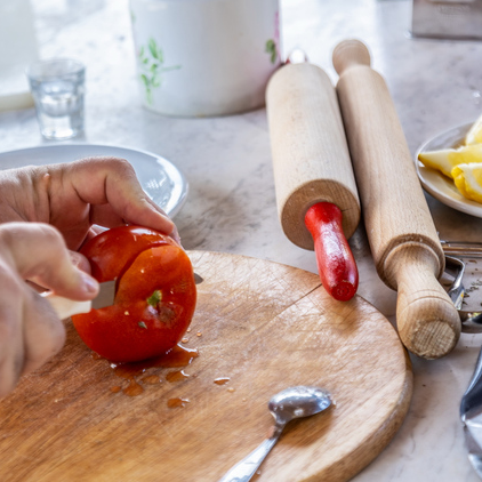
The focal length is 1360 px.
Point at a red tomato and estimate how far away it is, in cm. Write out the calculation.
Location: (138, 295)
Endpoints: (130, 361), (145, 229)
Size in the image = √((145 − 130)² + (361 − 229)²) = 133 px
Physical size ≈ 9.0 cm
Depth = focal length × physical size ÷ size in the image = 1360 × 9.0 ÷ 133 = 92.0 cm
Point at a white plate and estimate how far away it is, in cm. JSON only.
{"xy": [142, 161], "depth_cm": 115.0}
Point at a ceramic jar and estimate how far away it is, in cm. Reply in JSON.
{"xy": [205, 18], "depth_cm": 122.8}
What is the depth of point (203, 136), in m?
1.259
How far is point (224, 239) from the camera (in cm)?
108.0
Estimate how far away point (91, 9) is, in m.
1.628
